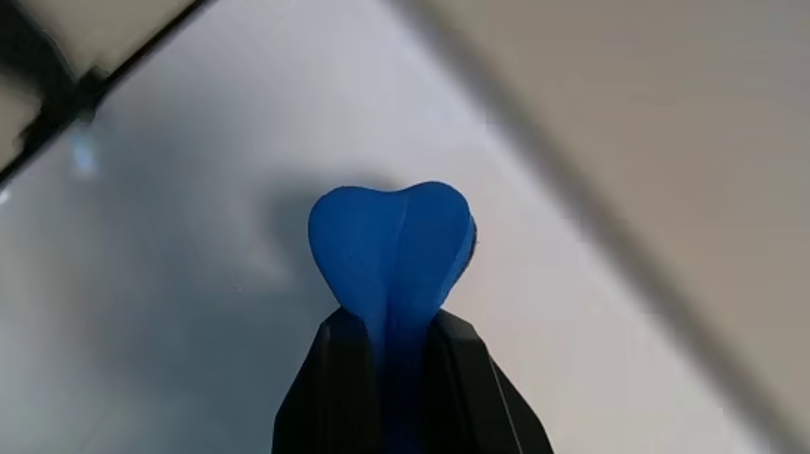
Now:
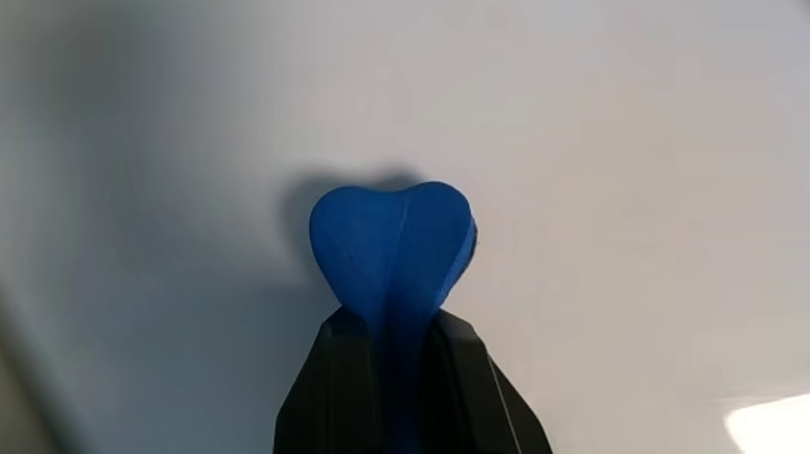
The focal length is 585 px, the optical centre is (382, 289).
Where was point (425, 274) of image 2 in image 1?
moved
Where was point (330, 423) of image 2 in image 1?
on the gripper
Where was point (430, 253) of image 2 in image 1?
moved
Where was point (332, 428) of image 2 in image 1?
on the gripper
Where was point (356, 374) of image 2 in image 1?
on the gripper
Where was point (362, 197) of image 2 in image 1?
on the gripper
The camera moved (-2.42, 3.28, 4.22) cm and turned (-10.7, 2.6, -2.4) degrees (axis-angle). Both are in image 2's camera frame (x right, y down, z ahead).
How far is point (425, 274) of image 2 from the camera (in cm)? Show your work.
Same point in image 1: it moved, so can't triangulate
Depth by eye ≈ 12.7 cm
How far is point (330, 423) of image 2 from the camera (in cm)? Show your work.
Same point in image 1: it moves with the camera, so can't triangulate
Depth by eye ≈ 8.6 cm
